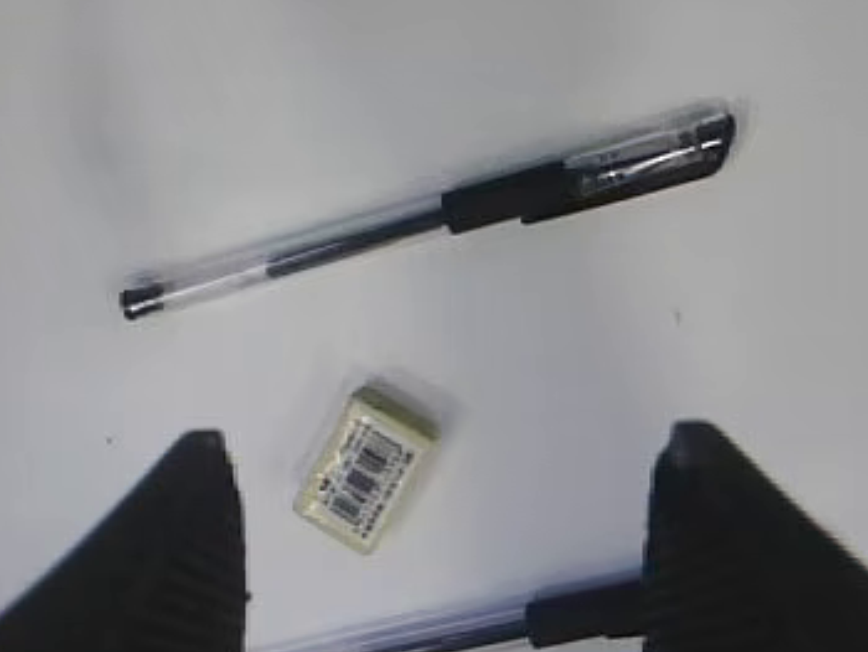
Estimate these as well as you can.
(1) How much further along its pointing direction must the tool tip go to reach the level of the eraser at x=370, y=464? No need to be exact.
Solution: The eraser at x=370, y=464 is 13 centimeters ahead.
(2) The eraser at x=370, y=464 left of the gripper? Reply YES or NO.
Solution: YES
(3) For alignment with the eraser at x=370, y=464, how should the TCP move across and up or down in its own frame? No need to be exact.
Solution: It's 1 centimeter to the left and 10 centimeters down in the gripper's frame.
